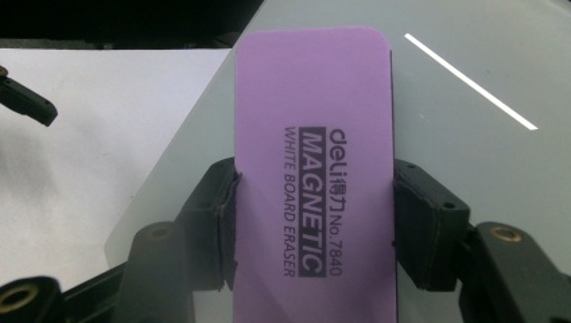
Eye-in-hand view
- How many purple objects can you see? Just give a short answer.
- one
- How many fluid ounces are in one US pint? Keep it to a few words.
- 16 fluid ounces
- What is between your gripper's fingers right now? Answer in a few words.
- a purple magnetic whiteboard eraser
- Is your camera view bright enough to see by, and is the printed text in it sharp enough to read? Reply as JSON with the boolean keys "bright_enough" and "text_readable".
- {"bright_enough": true, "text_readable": true}
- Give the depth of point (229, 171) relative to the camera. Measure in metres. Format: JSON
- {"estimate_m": 0.091}
